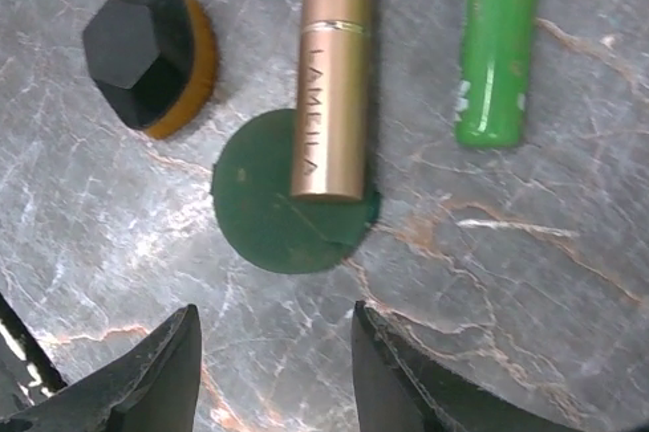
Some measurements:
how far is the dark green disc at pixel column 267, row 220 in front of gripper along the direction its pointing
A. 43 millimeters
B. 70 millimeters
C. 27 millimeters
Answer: A.
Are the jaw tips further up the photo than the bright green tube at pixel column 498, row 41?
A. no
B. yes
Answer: A.
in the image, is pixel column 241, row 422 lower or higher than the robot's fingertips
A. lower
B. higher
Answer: A.
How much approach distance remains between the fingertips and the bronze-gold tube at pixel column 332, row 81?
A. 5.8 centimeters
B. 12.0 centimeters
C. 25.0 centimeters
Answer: A.
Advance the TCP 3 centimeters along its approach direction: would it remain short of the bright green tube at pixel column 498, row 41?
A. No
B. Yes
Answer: B.
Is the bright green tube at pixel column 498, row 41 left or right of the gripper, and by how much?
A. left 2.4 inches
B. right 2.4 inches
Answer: B.
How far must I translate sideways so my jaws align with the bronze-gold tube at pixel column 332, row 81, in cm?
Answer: right 1.6 centimeters
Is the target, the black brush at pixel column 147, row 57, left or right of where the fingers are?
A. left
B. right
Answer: A.
